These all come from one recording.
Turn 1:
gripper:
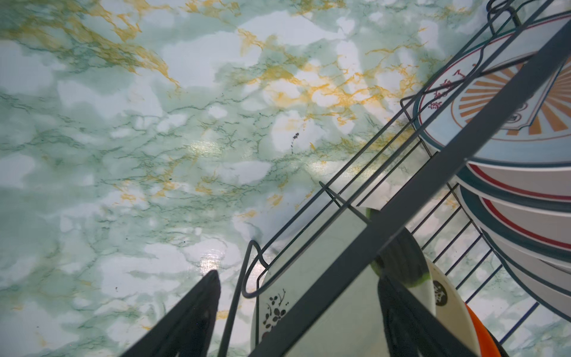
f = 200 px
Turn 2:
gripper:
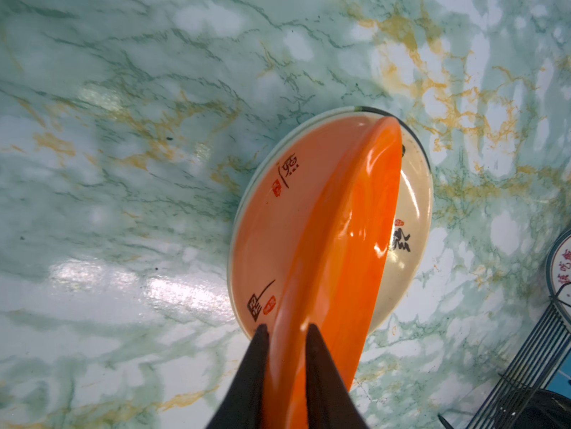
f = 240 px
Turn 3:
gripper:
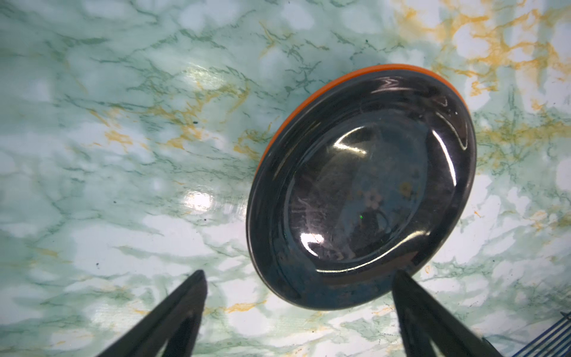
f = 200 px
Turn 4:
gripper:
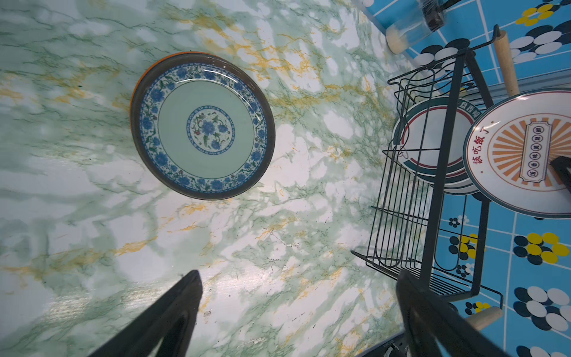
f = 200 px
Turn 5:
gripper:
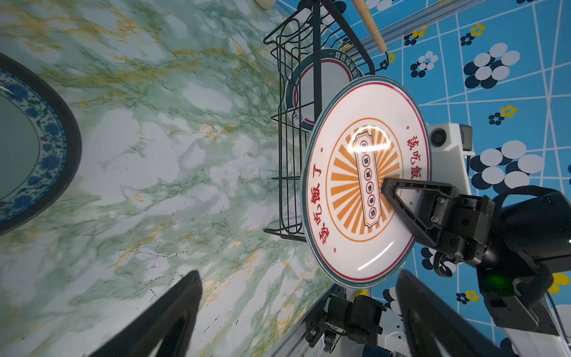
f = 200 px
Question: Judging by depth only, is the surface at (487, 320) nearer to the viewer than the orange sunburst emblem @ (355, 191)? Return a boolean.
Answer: false

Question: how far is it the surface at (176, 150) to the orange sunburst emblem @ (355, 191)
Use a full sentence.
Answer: Taking depth into account, the surface at (176, 150) and the orange sunburst emblem @ (355, 191) are 25.9 centimeters apart.

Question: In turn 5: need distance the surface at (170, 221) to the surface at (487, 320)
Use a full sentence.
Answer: Measured in 3D, the distance from the surface at (170, 221) to the surface at (487, 320) is 89.2 centimeters.

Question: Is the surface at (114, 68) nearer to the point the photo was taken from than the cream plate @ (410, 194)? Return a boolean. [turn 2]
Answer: true

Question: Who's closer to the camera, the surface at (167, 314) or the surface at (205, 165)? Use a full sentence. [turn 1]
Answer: Measured from the camera, the closer of the surface at (167, 314) and the surface at (205, 165) is the surface at (167, 314).

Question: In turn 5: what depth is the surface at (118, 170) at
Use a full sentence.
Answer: The depth of the surface at (118, 170) is 24.0 centimeters.

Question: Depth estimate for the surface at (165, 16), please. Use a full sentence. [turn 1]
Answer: Judging by eye, the surface at (165, 16) is 18.8 centimeters from the camera.

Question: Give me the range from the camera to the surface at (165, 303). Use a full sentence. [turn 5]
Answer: The picture puts the surface at (165, 303) at a depth of 7.3 centimeters.

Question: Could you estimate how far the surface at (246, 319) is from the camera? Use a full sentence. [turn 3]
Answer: The distance between the lens and the surface at (246, 319) is 19.2 centimeters.

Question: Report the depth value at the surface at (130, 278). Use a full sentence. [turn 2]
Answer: The distance between the lens and the surface at (130, 278) is 12.7 centimeters.

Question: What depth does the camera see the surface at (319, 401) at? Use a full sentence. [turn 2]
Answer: Judging by eye, the surface at (319, 401) is 6.7 centimeters from the camera.

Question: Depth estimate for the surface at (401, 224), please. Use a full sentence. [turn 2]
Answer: The surface at (401, 224) lies at roughly 18.0 centimeters from the camera.

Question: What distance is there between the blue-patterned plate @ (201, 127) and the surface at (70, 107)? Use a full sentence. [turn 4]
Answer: The distance from the blue-patterned plate @ (201, 127) to the surface at (70, 107) is 11.3 centimeters.

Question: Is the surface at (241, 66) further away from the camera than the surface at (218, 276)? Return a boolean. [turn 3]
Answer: false

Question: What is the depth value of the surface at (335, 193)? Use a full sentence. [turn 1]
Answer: The distance between the camera and the surface at (335, 193) comes out to 24.0 centimeters.

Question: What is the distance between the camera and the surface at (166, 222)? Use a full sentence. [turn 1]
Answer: The surface at (166, 222) sits 21.2 centimeters from the camera.

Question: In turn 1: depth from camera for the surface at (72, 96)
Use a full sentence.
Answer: Measured from the camera, the surface at (72, 96) is 18.3 centimeters away.

